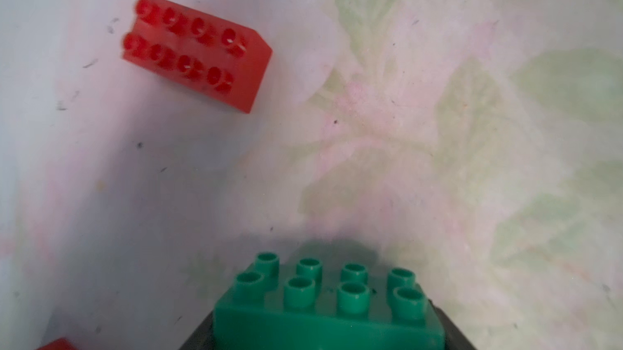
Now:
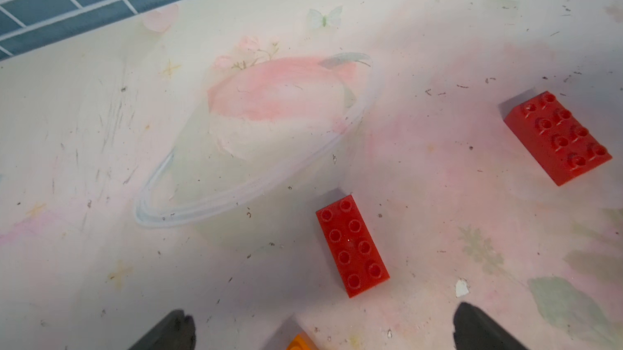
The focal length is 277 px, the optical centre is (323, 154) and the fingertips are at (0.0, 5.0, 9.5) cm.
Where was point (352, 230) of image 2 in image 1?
out of view
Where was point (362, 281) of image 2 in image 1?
out of view
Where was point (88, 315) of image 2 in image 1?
out of view
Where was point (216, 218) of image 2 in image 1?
out of view
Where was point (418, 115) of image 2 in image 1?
[67, 150]
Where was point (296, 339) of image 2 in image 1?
out of view
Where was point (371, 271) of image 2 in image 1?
out of view
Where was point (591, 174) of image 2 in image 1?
[273, 62]
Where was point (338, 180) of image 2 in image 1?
[36, 320]
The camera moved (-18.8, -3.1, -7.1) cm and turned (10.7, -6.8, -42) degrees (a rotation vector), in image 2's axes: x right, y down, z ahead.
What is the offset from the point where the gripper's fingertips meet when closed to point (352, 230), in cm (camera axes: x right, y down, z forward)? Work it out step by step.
In image 1: out of view, so can't triangulate
Depth by eye ≈ 20.3 cm
Right of the camera ≈ 2.1 cm
Down from the camera ≈ 5.2 cm
Offset = (right, down, depth) - fingertips = (2.1, 5.2, 20.3) - (0.0, 5.0, 9.5) = (2.1, 0.2, 10.8) cm
Between the fingers? no
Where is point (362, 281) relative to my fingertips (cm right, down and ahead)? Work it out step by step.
In image 1: out of view, so can't triangulate
Depth by eye ≈ 19.4 cm
Right of the camera ≈ 2.7 cm
Down from the camera ≈ 8.3 cm
Offset = (right, down, depth) - fingertips = (2.7, 8.3, 19.4) - (0.0, 5.0, 9.5) = (2.7, 3.3, 9.9) cm
Between the fingers? no
